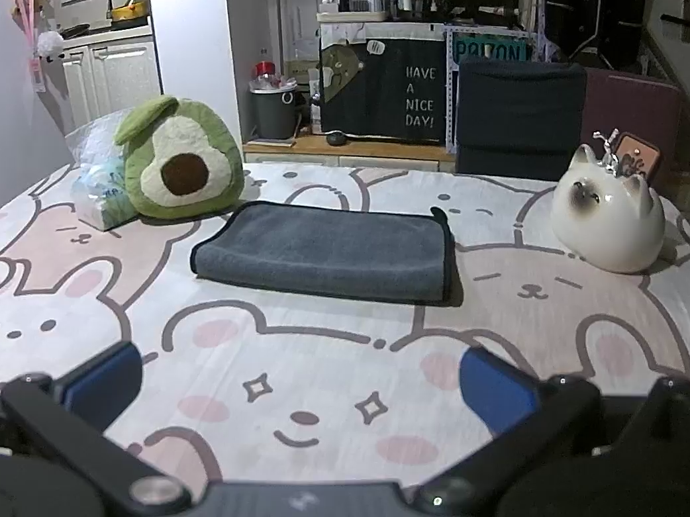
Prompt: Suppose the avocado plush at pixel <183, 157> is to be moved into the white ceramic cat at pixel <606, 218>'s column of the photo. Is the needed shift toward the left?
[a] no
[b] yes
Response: [a] no

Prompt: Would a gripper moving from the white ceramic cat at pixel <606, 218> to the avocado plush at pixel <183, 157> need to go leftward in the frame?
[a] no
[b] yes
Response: [b] yes

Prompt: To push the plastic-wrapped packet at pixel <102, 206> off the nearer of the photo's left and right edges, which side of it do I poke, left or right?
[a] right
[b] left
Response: [a] right

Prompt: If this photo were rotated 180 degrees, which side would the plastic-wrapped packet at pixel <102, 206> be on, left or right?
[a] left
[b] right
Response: [b] right

